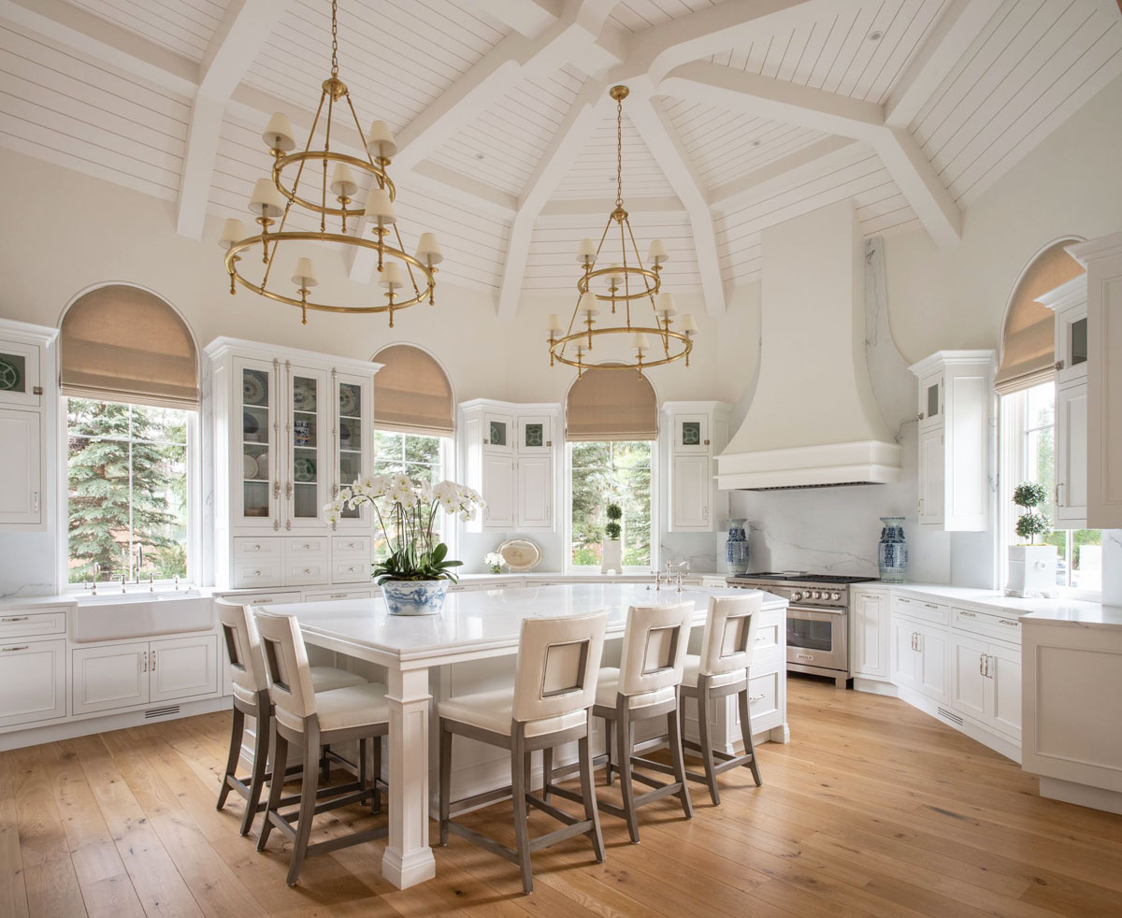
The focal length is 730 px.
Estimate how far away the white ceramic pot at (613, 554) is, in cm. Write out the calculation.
Edge pixels: (607, 537), (606, 574)
Actual span ≈ 35.6 cm
Span in pixels = √((607 − 606)² + (574 − 537)²) = 37 px
Depth = focal length × actual span / span in pixels = 730 × 35.6 / 37 = 702.4 cm
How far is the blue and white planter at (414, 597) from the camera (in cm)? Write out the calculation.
Edge pixels: (380, 586), (448, 585)
Actual span ≈ 32.7 cm
Span in pixels = √((448 − 380)² + (586 − 585)²) = 68 px
Depth = focal length × actual span / span in pixels = 730 × 32.7 / 68 = 351.0 cm
